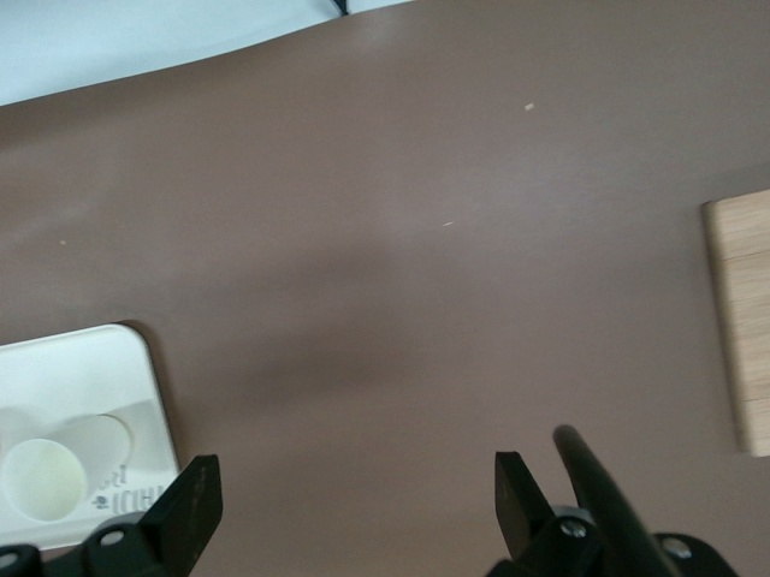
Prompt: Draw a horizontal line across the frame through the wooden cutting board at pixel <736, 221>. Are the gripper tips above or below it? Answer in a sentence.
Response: The gripper tips appear below the wooden cutting board at pixel <736, 221> in the frame.

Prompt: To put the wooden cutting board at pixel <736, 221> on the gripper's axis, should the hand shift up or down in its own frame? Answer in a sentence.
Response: For pointing at the wooden cutting board at pixel <736, 221>, the required vertical shift in the end effector's frame is up.

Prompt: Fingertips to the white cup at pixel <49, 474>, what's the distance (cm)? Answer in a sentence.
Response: Right now, the white cup at pixel <49, 474> is 40.0 centimetres from the gripper tips.

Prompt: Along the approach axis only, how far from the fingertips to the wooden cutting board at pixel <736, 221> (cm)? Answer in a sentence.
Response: Only counting the approach direction, the wooden cutting board at pixel <736, 221> is forward of the fingertip plane by 24.9 centimetres.

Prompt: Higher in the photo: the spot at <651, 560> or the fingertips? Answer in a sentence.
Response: The fingertips are higher in the photo.

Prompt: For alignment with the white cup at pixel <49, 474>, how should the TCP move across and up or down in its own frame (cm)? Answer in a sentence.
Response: The in-plane displacement from the gripper axis to the white cup at pixel <49, 474> amounts to 29.1 centimetres to the left and 13.4 centimetres down.

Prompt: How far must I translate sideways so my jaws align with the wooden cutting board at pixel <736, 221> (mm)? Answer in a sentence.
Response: Compared with the fingertips, the wooden cutting board at pixel <736, 221> sits off to the side by 319 millimetres to the right.

